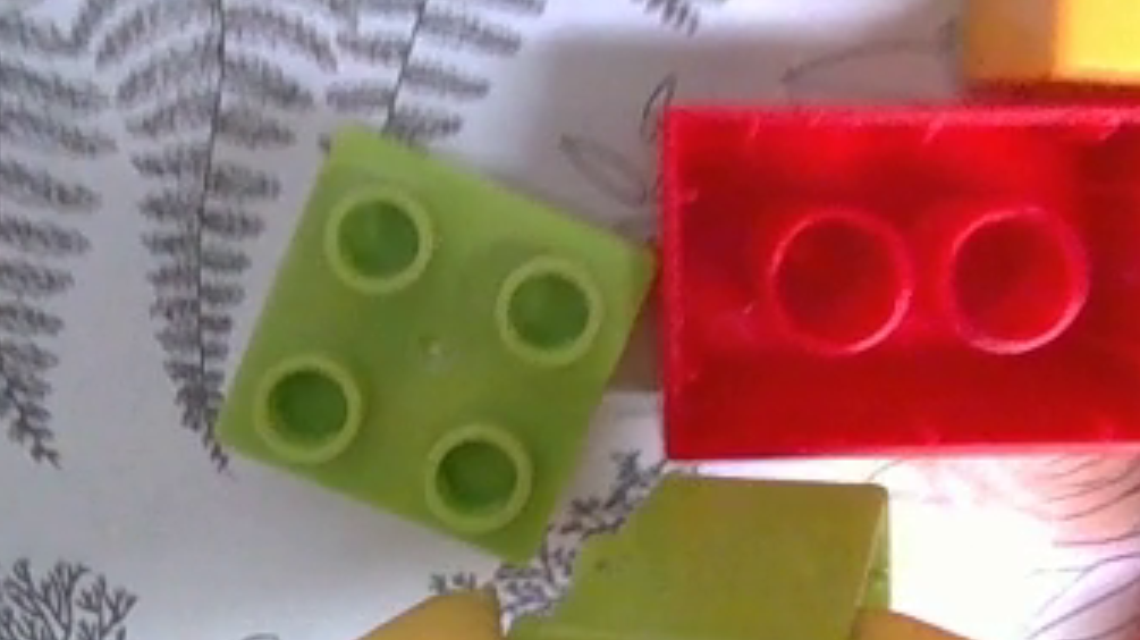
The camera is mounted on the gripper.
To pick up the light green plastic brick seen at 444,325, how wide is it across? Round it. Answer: 3 cm.
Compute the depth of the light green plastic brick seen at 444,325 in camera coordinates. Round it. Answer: 12 cm.
